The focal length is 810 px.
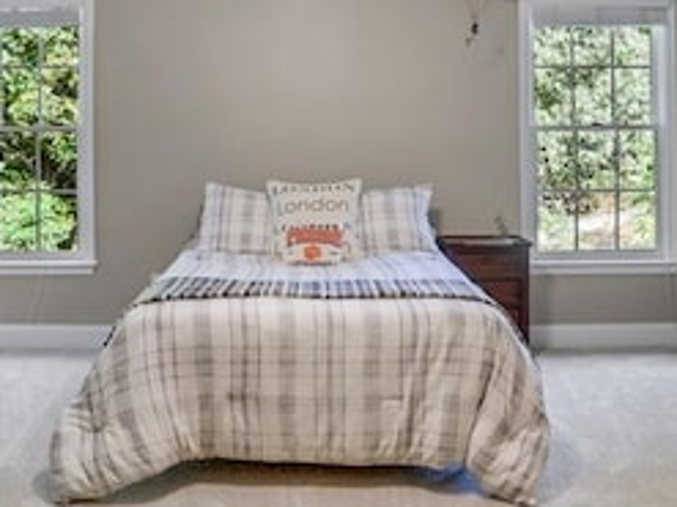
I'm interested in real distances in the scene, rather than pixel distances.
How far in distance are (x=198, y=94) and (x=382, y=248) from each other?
1423 millimetres

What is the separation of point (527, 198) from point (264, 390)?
2.51 metres

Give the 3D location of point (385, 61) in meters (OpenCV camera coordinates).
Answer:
(0.27, -1.12, 4.64)

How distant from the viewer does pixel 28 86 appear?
15.3ft

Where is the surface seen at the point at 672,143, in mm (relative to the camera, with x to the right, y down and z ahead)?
(1951, -661, 4811)

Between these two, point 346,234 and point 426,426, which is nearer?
point 426,426

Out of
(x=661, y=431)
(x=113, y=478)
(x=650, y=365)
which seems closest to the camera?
(x=113, y=478)

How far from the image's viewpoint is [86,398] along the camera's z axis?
2794 millimetres

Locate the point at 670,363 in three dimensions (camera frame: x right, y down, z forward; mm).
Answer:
(1782, 567, 4570)

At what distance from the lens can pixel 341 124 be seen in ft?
15.3

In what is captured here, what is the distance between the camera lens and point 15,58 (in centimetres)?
465

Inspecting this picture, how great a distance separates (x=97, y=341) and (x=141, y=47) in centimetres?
172

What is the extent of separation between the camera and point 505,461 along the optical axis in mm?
2746

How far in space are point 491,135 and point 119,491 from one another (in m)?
2.92

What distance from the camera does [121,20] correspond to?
4.53 m

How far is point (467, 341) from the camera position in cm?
281

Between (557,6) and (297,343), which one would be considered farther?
(557,6)

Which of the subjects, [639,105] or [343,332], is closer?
[343,332]

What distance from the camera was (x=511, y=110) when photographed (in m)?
4.71

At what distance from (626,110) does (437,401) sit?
9.20 ft

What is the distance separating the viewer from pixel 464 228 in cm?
478

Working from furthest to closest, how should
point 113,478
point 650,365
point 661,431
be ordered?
1. point 650,365
2. point 661,431
3. point 113,478

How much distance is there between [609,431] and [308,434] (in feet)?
4.47
